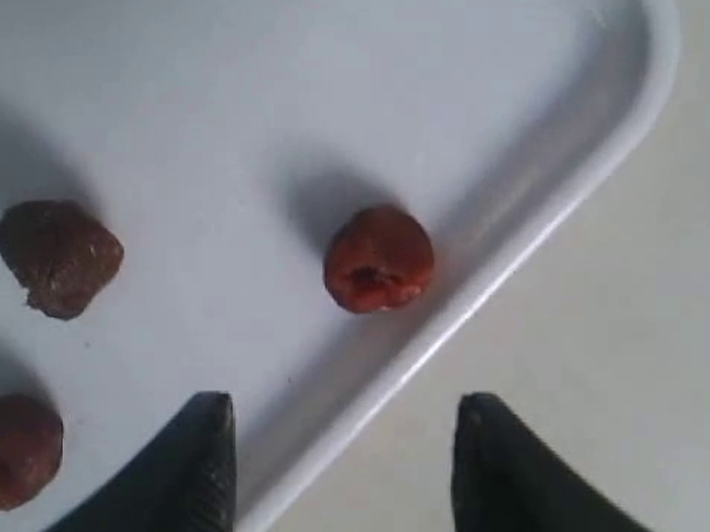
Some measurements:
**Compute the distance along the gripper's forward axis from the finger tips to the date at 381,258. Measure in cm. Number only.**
5.3

